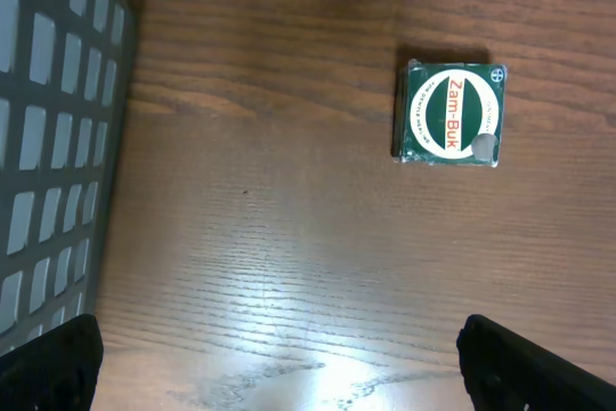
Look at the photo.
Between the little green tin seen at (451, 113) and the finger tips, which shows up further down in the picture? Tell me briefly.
In the picture, the finger tips appear further down.
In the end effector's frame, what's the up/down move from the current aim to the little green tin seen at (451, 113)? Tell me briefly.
Around 2 centimetres up, I think.
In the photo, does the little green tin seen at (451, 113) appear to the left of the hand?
nope
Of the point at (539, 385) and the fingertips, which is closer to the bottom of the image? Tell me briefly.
The point at (539, 385) is closer to the bottom edge than the fingertips.
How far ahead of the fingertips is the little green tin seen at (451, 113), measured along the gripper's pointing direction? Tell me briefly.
16 centimetres forward.
